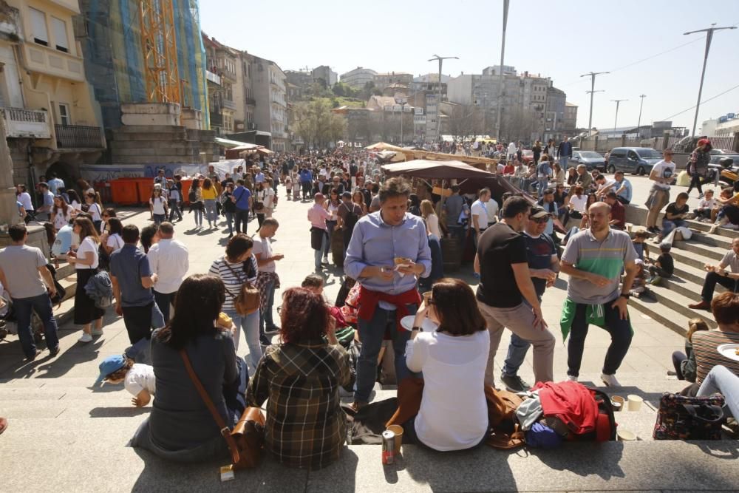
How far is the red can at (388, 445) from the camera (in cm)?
272.7
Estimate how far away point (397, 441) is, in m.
2.797
